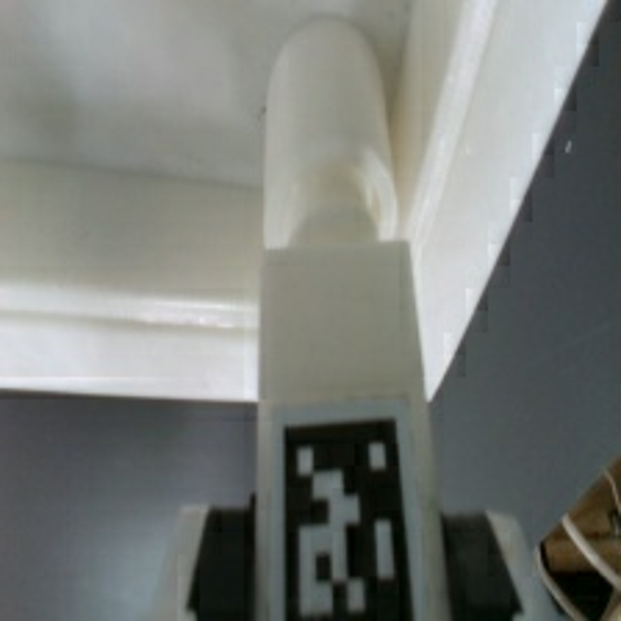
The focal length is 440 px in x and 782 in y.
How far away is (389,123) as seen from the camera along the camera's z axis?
124 mm

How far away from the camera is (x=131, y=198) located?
0.128 metres

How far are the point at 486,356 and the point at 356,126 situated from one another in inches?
4.72

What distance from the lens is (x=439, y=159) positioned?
0.328ft

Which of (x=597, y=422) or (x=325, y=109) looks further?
(x=597, y=422)

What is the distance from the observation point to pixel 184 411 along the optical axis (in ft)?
0.655

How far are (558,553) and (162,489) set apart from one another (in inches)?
103.18

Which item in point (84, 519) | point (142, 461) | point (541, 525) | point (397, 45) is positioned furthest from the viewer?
point (541, 525)

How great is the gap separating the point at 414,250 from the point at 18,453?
19.6 cm

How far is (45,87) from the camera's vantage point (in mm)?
116

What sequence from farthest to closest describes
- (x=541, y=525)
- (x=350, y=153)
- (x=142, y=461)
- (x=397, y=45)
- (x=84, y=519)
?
(x=541, y=525) > (x=84, y=519) > (x=142, y=461) > (x=397, y=45) > (x=350, y=153)

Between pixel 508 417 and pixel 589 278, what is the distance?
2.42 inches

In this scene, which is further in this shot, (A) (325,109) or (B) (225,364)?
(B) (225,364)

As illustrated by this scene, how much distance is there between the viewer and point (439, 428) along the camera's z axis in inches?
8.74

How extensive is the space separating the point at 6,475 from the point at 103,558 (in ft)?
0.238

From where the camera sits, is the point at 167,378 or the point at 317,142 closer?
the point at 317,142

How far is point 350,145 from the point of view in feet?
0.320

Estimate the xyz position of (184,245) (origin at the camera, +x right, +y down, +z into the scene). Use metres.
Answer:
(-0.037, -0.010, 0.125)

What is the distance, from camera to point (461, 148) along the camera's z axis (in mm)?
99

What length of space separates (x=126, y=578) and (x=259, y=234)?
22.3 cm

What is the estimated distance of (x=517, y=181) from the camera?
0.105m

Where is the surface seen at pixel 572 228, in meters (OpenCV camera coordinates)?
(0.093, -0.016, 0.159)

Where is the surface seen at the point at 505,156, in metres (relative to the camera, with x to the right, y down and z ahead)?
(0.044, -0.019, 0.101)
